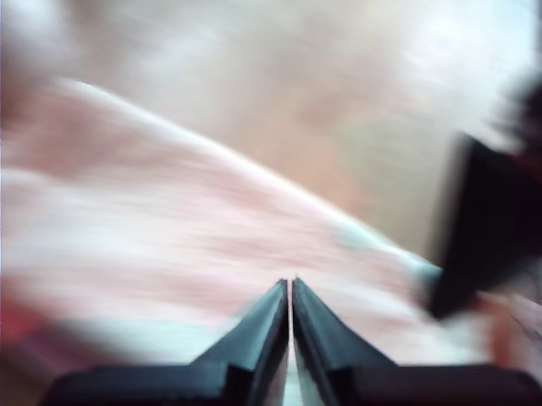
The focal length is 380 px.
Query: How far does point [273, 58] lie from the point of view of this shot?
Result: 0.297 m.
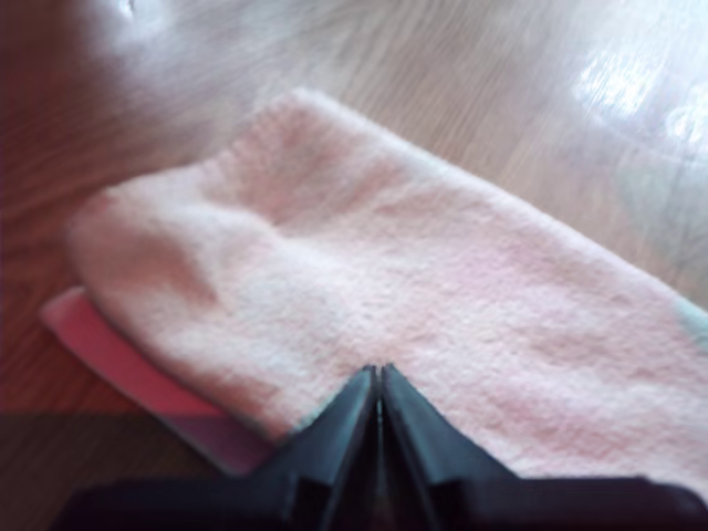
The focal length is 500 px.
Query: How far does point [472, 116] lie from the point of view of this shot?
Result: 0.246 m.
